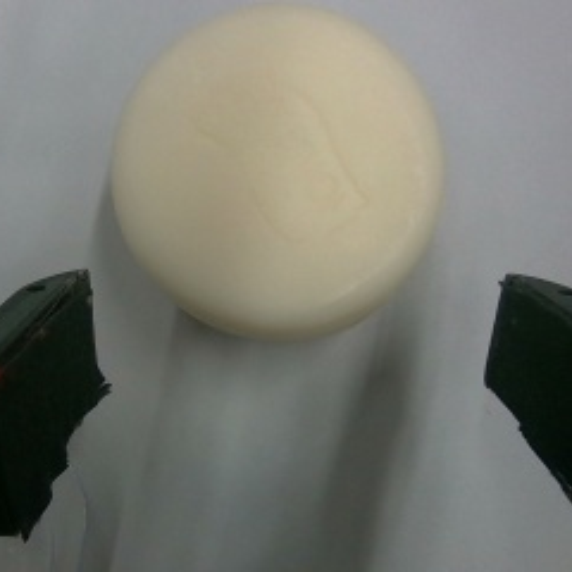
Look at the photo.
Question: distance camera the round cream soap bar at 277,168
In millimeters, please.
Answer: 95 mm

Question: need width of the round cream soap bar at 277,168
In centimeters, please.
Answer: 6.3 cm

